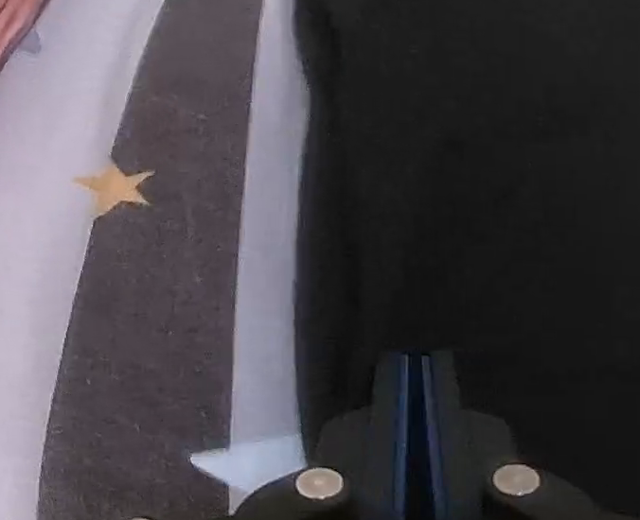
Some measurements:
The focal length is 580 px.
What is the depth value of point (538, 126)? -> roughly 14.4 centimeters
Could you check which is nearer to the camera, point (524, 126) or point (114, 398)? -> point (114, 398)
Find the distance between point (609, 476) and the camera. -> roughly 10.0 centimeters
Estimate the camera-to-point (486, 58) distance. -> roughly 15.5 centimeters
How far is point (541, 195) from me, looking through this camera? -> roughly 13.3 centimeters
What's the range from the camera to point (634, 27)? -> roughly 17.1 centimeters
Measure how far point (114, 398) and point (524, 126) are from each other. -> roughly 11.7 centimeters
